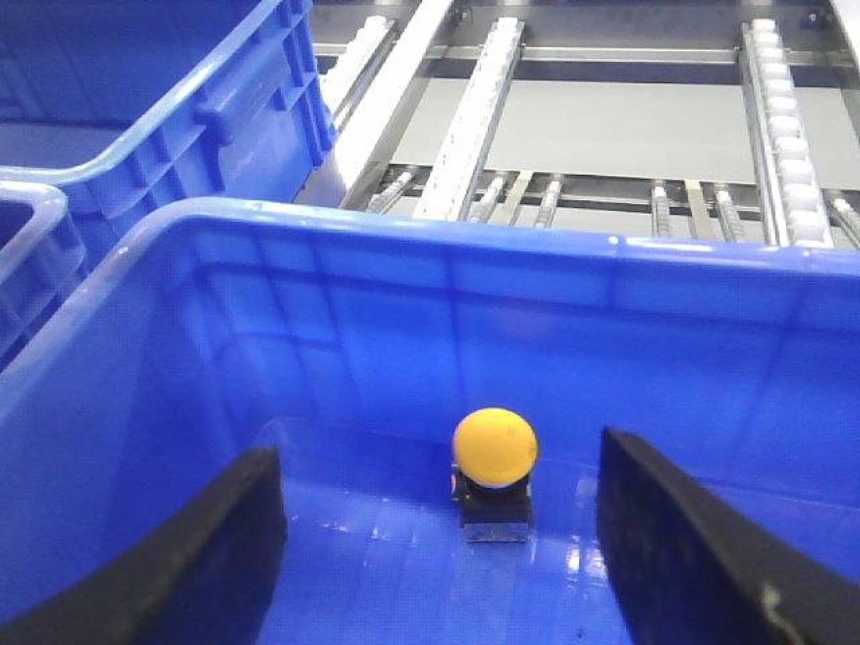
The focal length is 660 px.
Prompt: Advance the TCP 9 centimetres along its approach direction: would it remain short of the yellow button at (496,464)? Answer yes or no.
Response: Yes

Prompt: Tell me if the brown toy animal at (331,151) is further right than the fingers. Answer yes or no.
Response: The camera can't see the brown toy animal from here.

